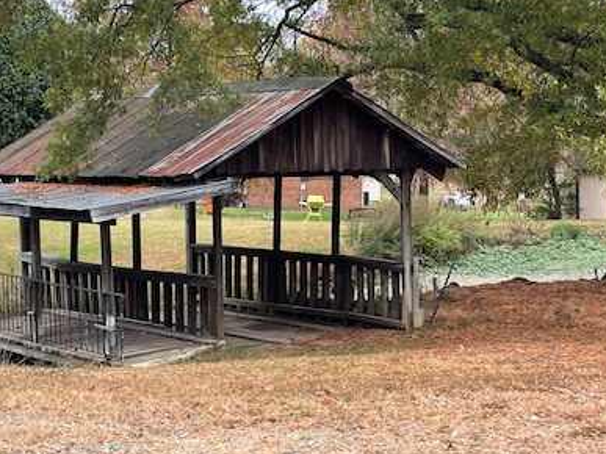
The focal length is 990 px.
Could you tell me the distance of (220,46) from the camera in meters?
15.7

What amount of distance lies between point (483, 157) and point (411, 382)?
6.97 meters

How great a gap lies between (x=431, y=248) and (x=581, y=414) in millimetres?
18194

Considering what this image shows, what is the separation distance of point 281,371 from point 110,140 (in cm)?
545

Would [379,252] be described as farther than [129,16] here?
Yes

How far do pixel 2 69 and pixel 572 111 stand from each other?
20045 mm

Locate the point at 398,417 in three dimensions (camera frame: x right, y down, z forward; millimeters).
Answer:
(735, 1463, 7578)

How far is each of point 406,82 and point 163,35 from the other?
5.34 m

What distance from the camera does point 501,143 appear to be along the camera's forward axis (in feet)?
49.4

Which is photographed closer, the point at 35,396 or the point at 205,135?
the point at 35,396

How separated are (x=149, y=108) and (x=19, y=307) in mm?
3643

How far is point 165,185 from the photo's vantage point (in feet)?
39.5

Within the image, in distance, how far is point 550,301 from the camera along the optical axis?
1503 cm

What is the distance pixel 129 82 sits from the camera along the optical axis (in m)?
12.4

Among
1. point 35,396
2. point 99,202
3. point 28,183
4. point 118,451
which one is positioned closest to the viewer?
point 118,451

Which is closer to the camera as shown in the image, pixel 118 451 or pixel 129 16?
pixel 118 451

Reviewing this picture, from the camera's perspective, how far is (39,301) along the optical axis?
13.3 metres

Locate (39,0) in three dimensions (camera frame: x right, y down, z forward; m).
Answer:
(-3.11, -2.69, 11.94)

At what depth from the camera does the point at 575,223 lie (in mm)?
30940

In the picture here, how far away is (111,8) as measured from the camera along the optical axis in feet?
39.0

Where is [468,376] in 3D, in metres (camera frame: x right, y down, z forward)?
(1.59, 1.43, 9.37)

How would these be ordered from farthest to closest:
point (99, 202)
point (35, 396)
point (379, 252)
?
point (379, 252)
point (99, 202)
point (35, 396)

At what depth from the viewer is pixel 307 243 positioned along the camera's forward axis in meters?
26.4
